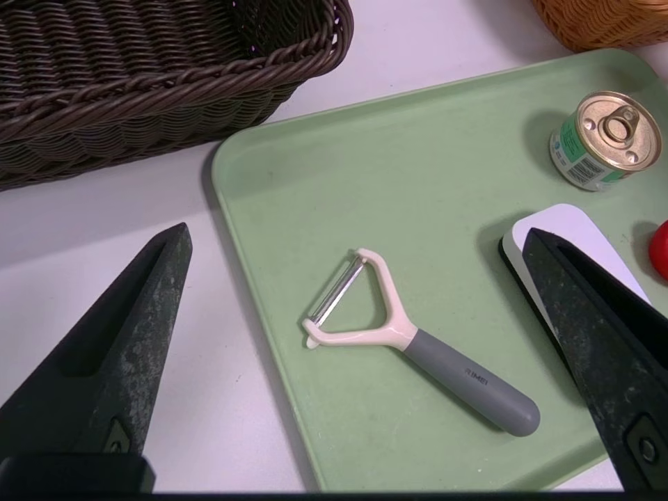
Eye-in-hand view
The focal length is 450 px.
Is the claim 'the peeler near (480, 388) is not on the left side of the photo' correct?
yes
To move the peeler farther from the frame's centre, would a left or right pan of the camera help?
left
